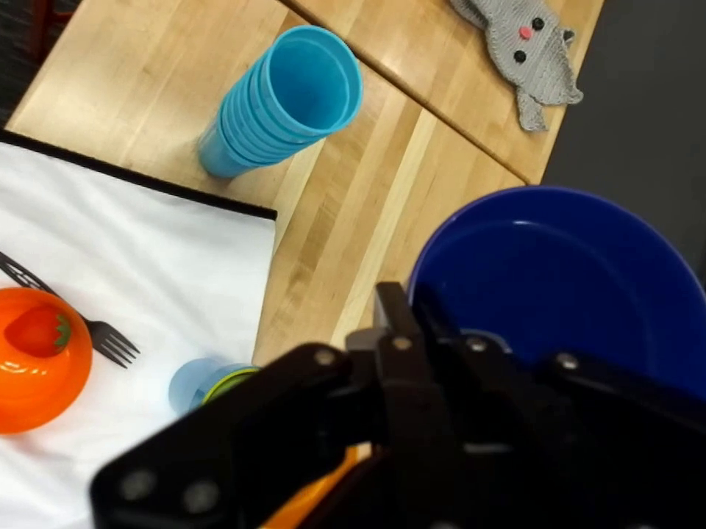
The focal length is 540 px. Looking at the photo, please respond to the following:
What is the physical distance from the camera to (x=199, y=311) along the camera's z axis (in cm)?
54.3

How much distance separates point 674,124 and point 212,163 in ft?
7.49

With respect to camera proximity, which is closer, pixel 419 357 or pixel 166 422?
pixel 419 357

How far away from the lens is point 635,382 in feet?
0.38

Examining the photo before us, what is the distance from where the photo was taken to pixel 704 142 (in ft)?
7.69

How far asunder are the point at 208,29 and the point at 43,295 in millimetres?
326

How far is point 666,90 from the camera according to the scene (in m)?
2.24

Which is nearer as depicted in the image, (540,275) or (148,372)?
(540,275)

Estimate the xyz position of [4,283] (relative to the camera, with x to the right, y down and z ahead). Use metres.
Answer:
(-0.308, 0.017, 0.456)

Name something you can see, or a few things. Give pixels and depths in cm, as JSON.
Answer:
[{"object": "dark blue cup", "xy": [577, 286], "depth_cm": 21.7}, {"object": "black fork", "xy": [15, 270], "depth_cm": 46.0}]

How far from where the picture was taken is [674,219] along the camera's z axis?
222.1 centimetres

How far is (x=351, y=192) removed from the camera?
64.6cm

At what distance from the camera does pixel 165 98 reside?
0.54 metres

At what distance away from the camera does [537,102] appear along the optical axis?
2.594 ft

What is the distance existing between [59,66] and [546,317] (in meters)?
0.49

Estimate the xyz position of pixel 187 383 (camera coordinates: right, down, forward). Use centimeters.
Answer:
(-15.6, 11.2, 49.5)

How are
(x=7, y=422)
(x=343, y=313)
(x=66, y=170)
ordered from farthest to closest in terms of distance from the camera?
1. (x=343, y=313)
2. (x=66, y=170)
3. (x=7, y=422)

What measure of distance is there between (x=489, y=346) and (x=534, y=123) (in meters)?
0.73
